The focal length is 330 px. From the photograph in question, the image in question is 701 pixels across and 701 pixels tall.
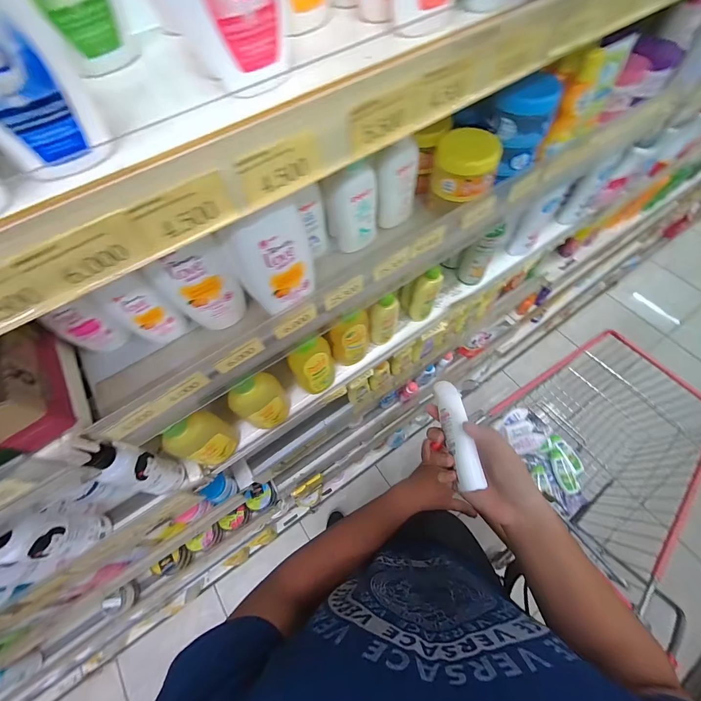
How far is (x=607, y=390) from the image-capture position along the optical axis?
3.428 ft

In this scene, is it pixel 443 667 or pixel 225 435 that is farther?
pixel 225 435

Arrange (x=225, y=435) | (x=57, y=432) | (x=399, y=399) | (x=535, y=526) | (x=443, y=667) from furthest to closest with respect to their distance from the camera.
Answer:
(x=399, y=399) > (x=225, y=435) > (x=535, y=526) > (x=57, y=432) > (x=443, y=667)

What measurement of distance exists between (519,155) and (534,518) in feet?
1.353

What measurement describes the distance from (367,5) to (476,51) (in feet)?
0.283

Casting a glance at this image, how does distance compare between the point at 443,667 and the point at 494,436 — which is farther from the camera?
the point at 494,436

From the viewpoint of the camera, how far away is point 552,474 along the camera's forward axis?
1.009 metres

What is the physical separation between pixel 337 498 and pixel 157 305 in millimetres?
1343

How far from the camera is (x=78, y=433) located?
29.1 centimetres

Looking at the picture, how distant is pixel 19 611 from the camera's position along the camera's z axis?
44.0 cm

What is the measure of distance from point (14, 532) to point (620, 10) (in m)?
0.746

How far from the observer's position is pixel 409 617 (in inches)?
11.74

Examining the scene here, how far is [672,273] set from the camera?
2038 mm

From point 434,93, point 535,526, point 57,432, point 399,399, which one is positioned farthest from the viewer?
point 399,399

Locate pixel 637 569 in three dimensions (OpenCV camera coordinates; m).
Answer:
(0.554, 0.423, 0.630)

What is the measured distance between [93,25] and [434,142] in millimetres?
317

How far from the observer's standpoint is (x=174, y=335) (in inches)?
14.56

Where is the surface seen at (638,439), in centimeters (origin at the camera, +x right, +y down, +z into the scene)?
(90.4, 27.8, 102.5)

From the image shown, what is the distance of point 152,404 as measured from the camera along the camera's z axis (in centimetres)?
31.7

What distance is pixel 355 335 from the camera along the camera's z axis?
482 millimetres

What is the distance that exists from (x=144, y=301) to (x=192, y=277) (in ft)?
0.199

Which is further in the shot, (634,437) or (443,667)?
(634,437)

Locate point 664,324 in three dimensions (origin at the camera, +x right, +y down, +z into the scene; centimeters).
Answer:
(169.7, -13.9, 176.5)
